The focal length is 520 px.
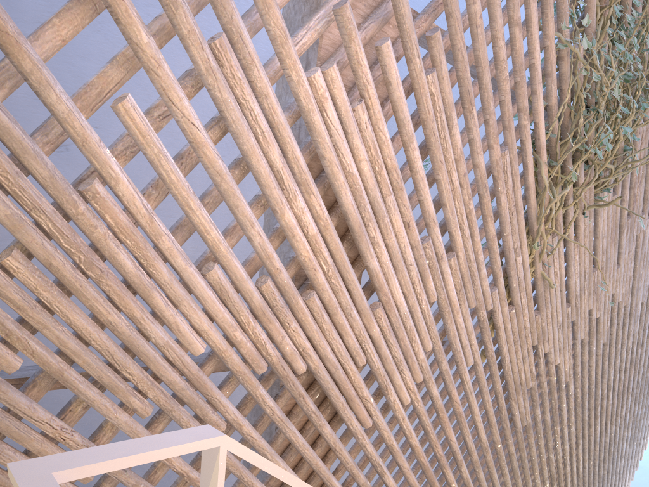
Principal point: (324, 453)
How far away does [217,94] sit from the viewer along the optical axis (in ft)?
2.79

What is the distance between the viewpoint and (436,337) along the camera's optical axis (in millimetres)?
1597

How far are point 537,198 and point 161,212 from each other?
159 cm

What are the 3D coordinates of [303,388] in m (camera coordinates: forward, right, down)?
(1.39, -0.06, -0.17)

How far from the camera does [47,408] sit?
2.39 m

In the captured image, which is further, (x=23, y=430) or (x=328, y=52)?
(x=328, y=52)

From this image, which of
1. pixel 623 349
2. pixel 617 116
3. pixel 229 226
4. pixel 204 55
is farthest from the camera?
pixel 623 349

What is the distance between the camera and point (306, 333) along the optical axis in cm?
122

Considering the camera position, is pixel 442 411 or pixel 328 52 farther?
pixel 442 411

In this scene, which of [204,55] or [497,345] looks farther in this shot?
[497,345]

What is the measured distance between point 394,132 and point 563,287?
1541 mm

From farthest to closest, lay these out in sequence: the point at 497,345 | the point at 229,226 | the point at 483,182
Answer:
the point at 497,345, the point at 483,182, the point at 229,226

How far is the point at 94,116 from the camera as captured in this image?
2.07 m

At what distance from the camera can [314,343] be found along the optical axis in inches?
48.8

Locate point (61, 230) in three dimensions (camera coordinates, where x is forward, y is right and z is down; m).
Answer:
(0.76, -0.38, -0.32)

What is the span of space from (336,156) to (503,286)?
0.91 meters

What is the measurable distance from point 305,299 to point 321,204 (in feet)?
0.64

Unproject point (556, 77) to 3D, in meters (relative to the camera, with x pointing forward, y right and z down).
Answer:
(1.52, 0.67, -1.09)

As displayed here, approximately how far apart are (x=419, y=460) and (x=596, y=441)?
2.29m

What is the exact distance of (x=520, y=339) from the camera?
206cm

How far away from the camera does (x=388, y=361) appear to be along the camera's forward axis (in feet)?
4.81

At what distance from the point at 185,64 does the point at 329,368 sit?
69.9 inches

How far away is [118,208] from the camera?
0.81 metres
